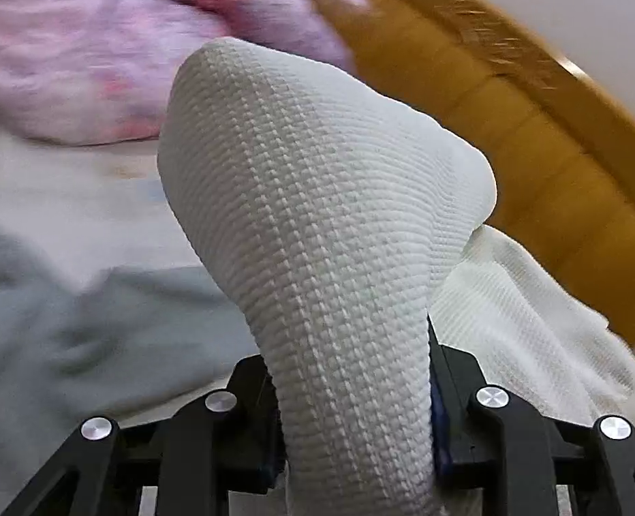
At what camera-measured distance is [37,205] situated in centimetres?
40.9

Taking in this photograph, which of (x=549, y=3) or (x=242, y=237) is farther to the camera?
(x=549, y=3)

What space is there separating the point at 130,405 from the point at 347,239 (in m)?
0.34

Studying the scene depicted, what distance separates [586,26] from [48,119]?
131.0 cm

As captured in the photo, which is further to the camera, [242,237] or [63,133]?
[63,133]

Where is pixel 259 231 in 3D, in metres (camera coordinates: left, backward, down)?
(0.011, -0.081, -0.005)

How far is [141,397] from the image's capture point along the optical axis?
0.34 meters

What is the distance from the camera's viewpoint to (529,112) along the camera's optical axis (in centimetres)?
92.0

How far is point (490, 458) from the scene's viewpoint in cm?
6.6

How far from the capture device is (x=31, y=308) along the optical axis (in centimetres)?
32.0

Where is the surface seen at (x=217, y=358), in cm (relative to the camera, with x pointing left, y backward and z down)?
(10.4, -41.3, 10.4)

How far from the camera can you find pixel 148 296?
387 millimetres

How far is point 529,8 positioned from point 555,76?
31.3 centimetres

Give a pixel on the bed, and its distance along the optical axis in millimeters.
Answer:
(35, 191), 418 millimeters

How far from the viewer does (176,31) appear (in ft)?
1.96

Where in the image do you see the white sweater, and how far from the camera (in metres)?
(328,219), 0.079 metres

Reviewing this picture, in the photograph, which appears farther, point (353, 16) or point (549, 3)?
point (353, 16)

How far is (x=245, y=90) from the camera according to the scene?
0.08 metres

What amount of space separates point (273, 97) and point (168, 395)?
0.35 meters
